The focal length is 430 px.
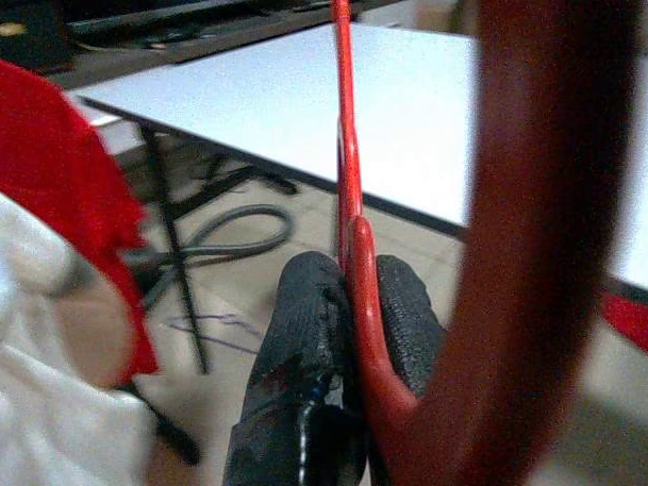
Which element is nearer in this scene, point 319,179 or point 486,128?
point 486,128

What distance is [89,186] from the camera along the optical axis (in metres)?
0.576

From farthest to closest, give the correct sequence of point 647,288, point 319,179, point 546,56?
point 319,179 → point 647,288 → point 546,56

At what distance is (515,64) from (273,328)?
0.162 ft

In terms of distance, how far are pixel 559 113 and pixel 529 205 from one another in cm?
1.1

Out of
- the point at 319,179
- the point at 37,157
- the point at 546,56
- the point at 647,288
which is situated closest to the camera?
the point at 546,56

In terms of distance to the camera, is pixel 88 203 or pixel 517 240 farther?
pixel 88 203

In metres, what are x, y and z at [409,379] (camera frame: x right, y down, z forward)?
(0.013, 0.020, 0.064)

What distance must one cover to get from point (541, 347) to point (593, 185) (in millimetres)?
20

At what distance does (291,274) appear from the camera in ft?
0.264

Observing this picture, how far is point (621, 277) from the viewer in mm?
277

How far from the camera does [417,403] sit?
62mm

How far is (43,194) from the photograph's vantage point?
0.545 metres

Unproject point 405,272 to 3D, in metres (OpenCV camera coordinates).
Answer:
(0.015, 0.005, 0.079)

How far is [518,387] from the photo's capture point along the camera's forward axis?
0.053 m

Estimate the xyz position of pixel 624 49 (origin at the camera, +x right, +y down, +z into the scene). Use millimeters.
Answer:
(33, -21, 48)

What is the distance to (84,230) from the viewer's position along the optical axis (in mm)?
601

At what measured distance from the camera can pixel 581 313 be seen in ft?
0.171

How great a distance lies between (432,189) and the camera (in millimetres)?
364

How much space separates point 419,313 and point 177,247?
2.596ft

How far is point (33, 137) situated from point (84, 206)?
0.353ft

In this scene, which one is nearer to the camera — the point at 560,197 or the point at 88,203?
the point at 560,197

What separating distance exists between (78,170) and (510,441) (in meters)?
0.615
